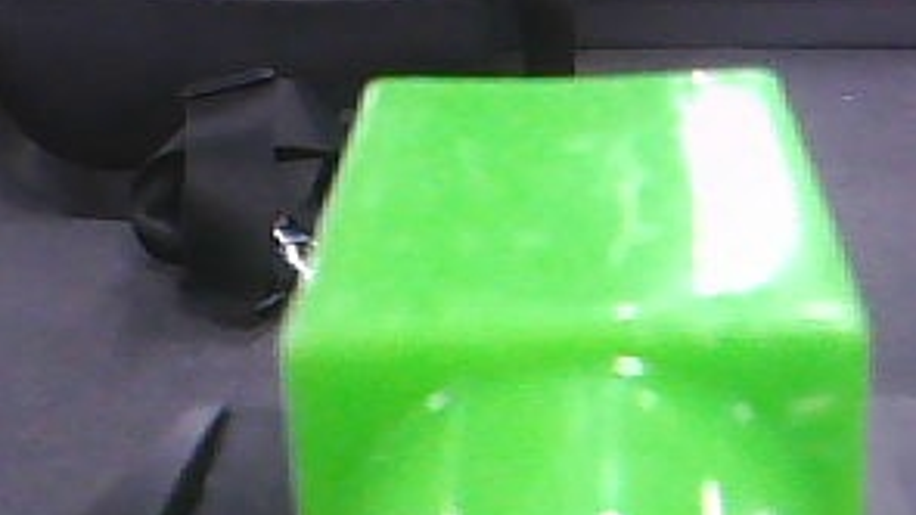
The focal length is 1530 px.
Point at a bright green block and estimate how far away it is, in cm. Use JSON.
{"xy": [575, 342], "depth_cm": 8.3}
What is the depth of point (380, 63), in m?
0.78
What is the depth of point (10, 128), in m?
0.76
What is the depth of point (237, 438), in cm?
10.1
